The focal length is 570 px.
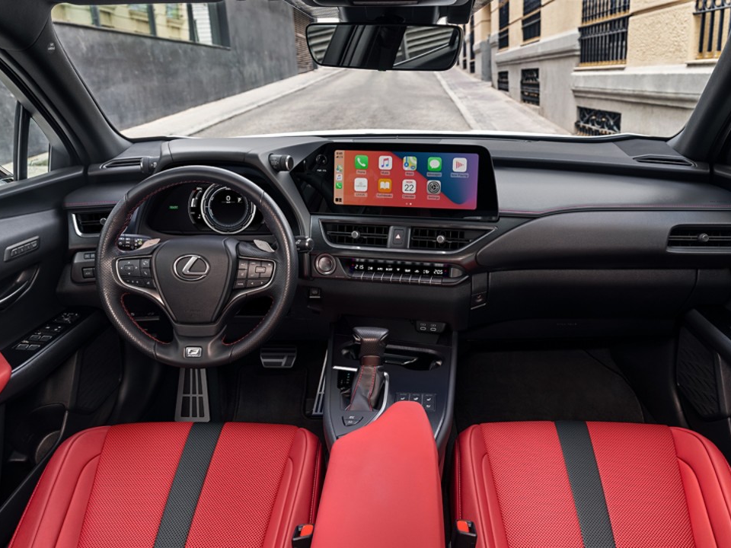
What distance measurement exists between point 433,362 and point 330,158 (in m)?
0.96

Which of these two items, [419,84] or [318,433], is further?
[419,84]

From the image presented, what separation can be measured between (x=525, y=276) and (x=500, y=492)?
0.98 m

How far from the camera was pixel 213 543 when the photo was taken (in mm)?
1577

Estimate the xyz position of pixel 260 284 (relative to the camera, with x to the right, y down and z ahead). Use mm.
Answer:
(-336, 33, 1851)

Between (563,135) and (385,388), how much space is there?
145 centimetres

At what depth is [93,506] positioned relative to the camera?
5.54 ft

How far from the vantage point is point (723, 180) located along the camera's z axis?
2.25 m

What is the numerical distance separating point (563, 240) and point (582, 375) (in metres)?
1.08

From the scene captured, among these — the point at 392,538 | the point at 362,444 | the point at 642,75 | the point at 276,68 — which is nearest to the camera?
the point at 392,538

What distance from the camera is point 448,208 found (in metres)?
2.22

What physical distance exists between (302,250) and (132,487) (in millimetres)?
931

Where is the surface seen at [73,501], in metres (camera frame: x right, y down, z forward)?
(-0.85, 0.66, 1.69)

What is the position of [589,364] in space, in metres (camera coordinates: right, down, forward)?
(1.21, 0.49, 3.02)

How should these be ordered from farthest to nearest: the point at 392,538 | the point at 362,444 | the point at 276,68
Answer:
the point at 276,68, the point at 362,444, the point at 392,538

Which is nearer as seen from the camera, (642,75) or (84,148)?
(84,148)

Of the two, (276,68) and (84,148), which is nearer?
(84,148)

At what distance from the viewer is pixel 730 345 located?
2.05m

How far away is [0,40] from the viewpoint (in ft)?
6.92

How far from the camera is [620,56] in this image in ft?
24.4

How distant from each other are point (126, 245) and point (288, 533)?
1.11 metres

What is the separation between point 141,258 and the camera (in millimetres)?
1857

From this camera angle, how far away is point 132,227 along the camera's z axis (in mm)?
2183
